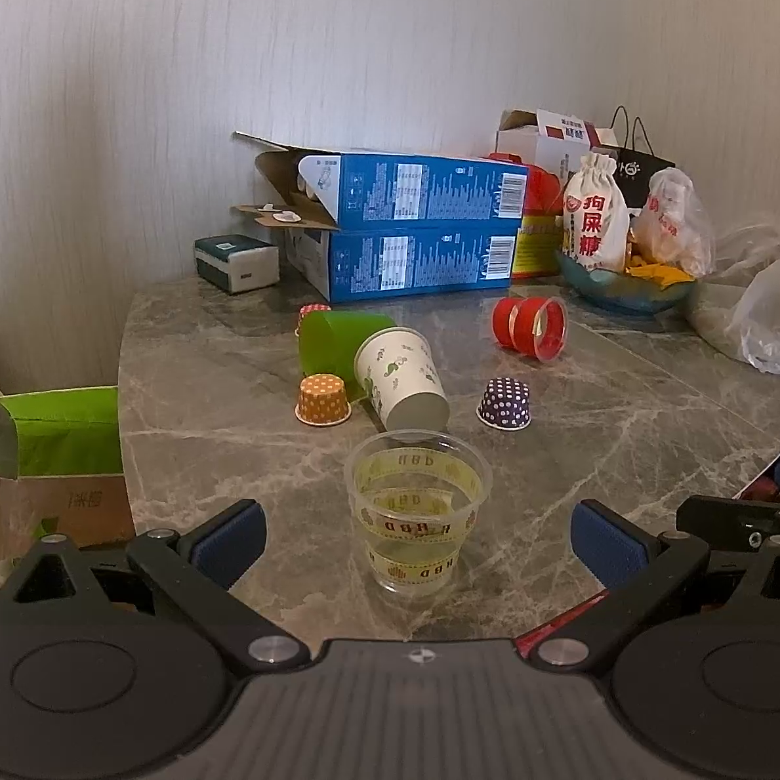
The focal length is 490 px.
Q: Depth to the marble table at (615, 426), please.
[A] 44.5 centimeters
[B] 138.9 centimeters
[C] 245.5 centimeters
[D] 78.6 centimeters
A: [A]
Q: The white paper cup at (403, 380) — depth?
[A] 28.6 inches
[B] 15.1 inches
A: [B]
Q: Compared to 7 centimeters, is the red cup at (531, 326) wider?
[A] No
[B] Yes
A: [B]
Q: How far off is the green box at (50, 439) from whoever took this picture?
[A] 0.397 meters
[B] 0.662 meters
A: [A]
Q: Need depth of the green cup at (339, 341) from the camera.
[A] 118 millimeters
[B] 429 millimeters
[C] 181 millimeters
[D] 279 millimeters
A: [B]
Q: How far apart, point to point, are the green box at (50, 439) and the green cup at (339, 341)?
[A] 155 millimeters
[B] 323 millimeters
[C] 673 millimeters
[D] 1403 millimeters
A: [B]
